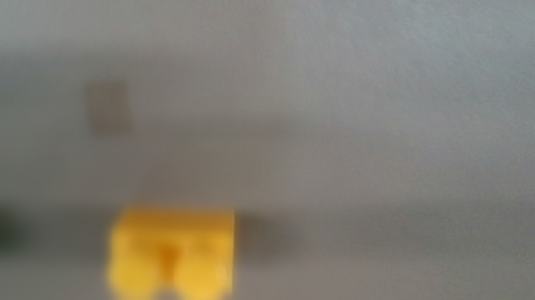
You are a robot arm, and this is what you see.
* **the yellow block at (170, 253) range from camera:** 26.1 cm
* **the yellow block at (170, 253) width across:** 6.3 cm
